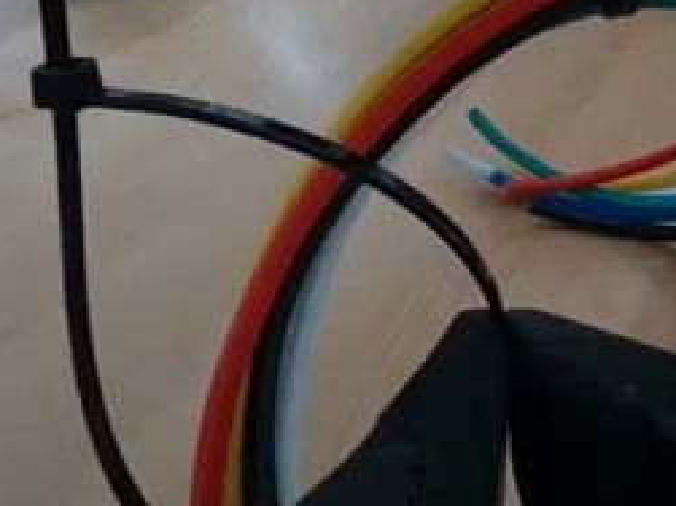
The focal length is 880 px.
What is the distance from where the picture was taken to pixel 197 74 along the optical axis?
0.327 meters

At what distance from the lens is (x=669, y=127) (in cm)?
29.8

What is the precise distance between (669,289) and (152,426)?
0.441ft

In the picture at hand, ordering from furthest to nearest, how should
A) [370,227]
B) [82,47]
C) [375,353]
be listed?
[82,47] > [370,227] > [375,353]

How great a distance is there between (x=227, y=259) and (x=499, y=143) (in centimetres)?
9.5

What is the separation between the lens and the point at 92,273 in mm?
233

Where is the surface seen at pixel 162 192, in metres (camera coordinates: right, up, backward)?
(-0.051, 0.018, -0.263)

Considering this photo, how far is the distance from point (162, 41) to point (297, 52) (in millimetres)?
54

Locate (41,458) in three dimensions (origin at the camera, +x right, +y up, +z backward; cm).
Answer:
(-5.9, -4.1, -18.4)

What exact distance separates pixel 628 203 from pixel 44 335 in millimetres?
157

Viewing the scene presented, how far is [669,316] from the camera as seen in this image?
0.714 feet

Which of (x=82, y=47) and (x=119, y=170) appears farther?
(x=82, y=47)

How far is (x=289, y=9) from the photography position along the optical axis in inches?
15.00

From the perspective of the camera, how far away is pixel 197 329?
21.5cm

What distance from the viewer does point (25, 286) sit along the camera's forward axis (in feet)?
0.748

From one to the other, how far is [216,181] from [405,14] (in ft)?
0.503

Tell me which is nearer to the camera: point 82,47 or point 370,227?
point 370,227

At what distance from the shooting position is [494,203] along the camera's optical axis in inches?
10.22

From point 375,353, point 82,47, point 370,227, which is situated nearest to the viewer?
point 375,353

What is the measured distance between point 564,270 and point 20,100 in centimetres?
19.4

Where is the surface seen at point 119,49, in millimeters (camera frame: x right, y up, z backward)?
(-83, 79, -343)

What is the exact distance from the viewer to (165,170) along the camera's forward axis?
27.2 centimetres
